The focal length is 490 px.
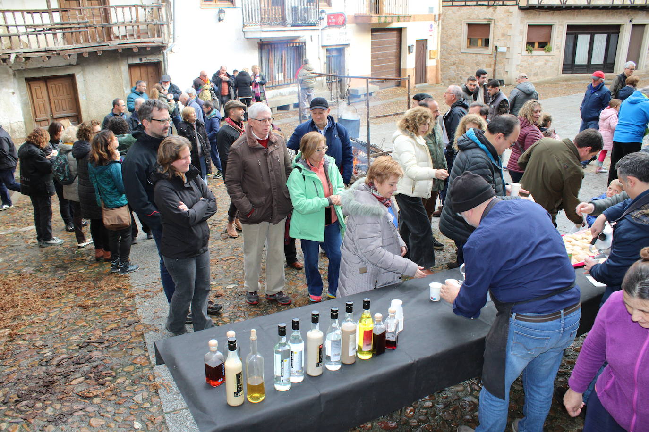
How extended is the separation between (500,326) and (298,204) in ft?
7.75

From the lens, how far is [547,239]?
110 inches

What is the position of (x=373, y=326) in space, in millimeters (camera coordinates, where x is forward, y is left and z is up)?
(2918, -293, -654)

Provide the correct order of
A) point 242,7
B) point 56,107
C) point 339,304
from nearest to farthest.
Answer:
point 339,304
point 56,107
point 242,7

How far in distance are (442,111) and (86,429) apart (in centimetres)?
1701

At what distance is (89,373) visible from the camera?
4234 millimetres

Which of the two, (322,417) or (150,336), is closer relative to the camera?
(322,417)

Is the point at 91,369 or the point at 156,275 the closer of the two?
the point at 91,369

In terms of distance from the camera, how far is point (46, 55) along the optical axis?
14.4 meters

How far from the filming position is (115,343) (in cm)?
473

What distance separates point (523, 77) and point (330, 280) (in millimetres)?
7831

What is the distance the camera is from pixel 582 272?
13.3ft

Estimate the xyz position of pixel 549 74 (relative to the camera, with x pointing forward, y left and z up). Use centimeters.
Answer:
(2598, -1186, 747)

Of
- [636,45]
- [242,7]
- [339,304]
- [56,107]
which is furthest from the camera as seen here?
[636,45]

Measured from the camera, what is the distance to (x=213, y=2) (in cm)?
1847

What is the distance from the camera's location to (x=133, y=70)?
17.4 m

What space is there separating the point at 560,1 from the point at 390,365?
27608mm

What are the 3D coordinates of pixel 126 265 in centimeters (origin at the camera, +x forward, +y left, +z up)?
(630, 253, -64)

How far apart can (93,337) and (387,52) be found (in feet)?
76.6

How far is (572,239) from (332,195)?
7.54 ft

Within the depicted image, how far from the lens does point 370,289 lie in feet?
13.2

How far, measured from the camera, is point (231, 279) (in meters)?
6.02

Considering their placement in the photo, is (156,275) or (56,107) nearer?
(156,275)
